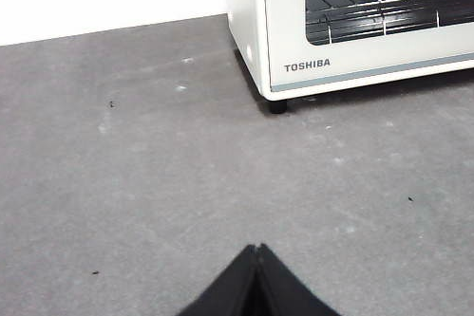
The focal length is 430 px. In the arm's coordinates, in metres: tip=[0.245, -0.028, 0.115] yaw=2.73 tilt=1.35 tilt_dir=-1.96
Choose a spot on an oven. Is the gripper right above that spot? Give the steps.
Oven: at (328, 16)
Spot straight below the gripper: below the picture
Offset right in the picture ≈ 0.058 m
Offset up in the picture ≈ 0.284 m
Picture right, in the arm's axes = (cos(yaw), sin(yaw)) = (cos(2.73), sin(2.73)) = (-0.916, 0.400)
Picture up, in the arm's axes = (-sin(yaw), cos(yaw)) = (-0.400, -0.916)
Move = offset right · picture right + offset up · picture up = 0.058 · (-0.916, 0.400) + 0.284 · (-0.400, -0.916) = (-0.167, -0.237) m
New position = tip + move = (0.245, -0.028) + (-0.167, -0.237) = (0.078, -0.265) m
Distance to move = √((-0.167)² + (-0.237)²) = 0.290 m
Lined up (within 0.02 m)? 0.290 ≥ 0.02, so no
